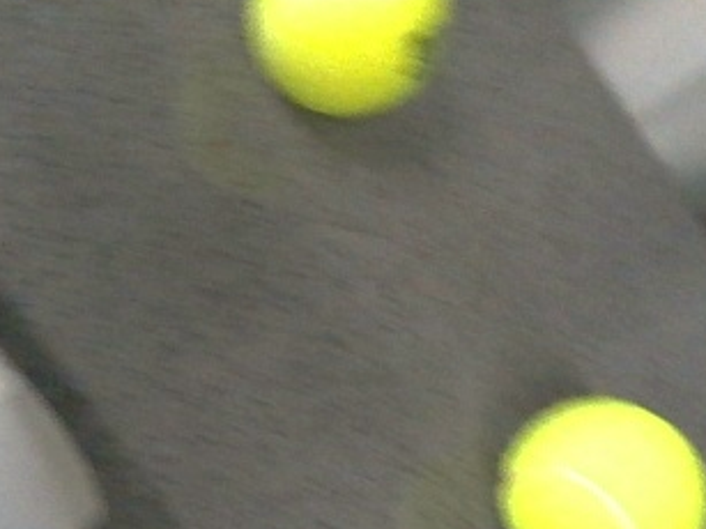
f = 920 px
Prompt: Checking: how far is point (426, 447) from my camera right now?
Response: 32.1 cm

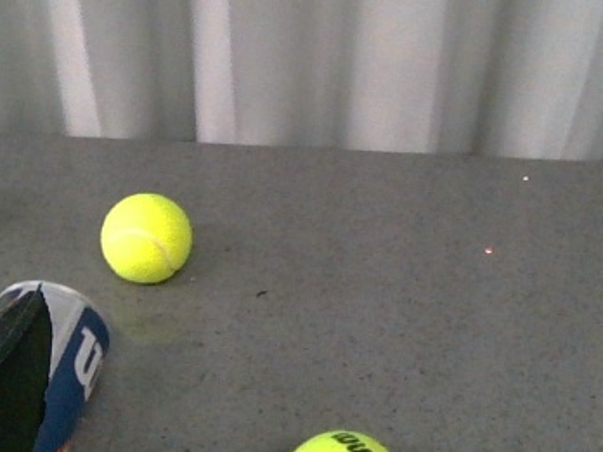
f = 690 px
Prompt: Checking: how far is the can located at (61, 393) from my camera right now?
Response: 38.9 cm

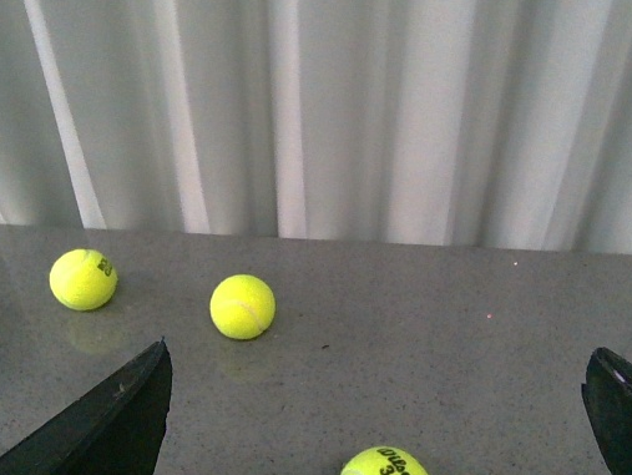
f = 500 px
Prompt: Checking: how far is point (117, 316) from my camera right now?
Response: 56.6 cm

